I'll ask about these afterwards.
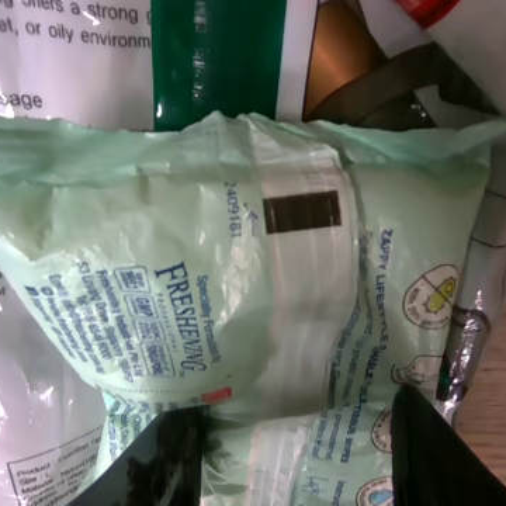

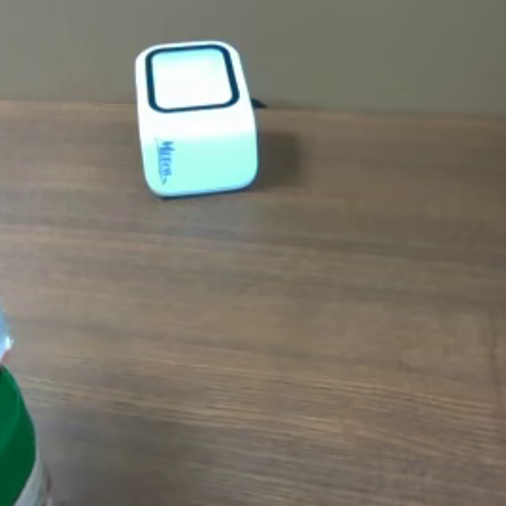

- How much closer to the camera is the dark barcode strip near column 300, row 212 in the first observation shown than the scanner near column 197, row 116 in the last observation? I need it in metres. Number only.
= 0.409
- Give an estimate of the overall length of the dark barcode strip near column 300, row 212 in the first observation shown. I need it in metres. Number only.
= 0.010
